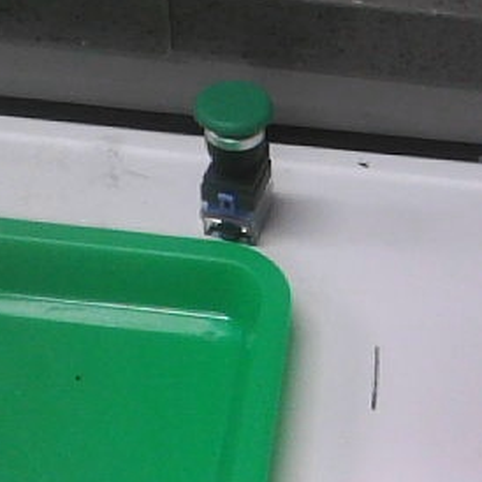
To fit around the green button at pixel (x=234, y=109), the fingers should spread 36 millimetres.
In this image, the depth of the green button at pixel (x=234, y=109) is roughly 415 millimetres.
